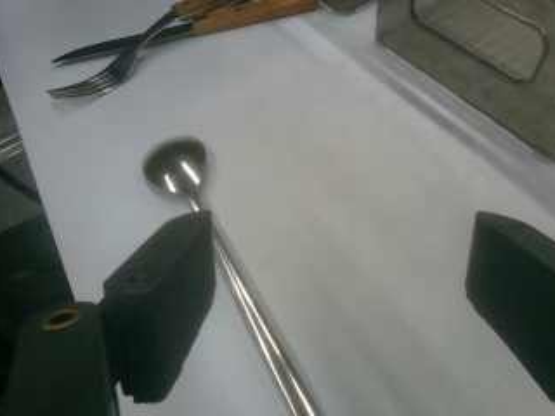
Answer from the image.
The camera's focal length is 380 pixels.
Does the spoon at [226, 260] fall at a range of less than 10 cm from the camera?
no
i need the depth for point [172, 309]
~7.4 cm
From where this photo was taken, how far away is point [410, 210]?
~19.1 cm
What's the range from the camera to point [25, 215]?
~107.9 cm
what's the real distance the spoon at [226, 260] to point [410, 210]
~9.7 cm
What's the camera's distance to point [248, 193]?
~21.0 cm
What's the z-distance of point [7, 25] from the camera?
~33.0 cm
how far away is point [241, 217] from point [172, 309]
~12.9 cm
